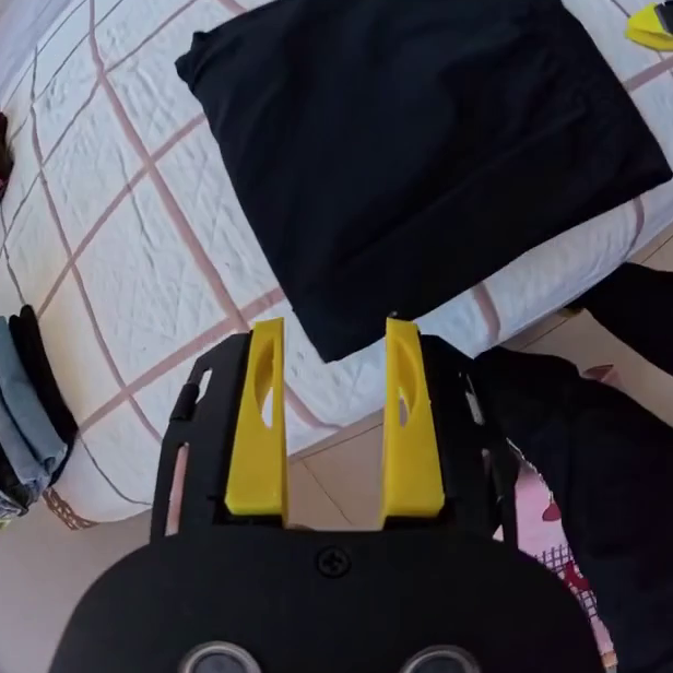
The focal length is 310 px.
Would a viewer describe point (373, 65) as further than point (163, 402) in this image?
No

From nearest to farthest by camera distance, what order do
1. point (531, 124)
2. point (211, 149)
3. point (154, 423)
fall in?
point (531, 124), point (211, 149), point (154, 423)

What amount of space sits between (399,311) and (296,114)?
0.184 m

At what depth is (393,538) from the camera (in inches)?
2.04

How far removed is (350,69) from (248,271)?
200 millimetres

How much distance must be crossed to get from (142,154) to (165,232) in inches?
4.24

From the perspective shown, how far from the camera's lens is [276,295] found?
265 mm

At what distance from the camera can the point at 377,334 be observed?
0.246 metres

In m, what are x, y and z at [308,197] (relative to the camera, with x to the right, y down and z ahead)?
(-0.021, -0.109, 0.225)

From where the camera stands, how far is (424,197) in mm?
211

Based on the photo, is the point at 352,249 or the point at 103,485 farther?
the point at 103,485

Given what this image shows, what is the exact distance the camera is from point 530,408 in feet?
1.338

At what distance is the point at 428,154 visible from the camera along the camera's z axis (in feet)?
0.663

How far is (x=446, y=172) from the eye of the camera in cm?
20.3

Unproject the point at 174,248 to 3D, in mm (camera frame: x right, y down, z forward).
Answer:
(-164, -88, 276)

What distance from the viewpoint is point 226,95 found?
0.699 ft

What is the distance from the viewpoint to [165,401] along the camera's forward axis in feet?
1.024

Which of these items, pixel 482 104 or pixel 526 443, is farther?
pixel 526 443

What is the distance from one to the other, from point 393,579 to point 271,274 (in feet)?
0.815

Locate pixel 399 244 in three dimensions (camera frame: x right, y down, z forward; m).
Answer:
(0.048, -0.069, 0.223)

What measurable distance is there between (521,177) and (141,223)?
369 millimetres

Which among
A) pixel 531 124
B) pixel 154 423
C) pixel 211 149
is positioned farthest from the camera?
pixel 154 423

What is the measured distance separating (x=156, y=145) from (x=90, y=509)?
666 mm
